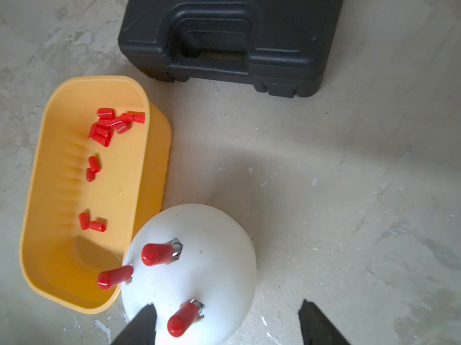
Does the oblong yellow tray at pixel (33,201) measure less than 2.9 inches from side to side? no
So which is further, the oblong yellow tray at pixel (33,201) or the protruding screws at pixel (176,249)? the oblong yellow tray
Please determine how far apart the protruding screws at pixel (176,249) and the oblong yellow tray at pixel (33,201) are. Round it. 24 centimetres
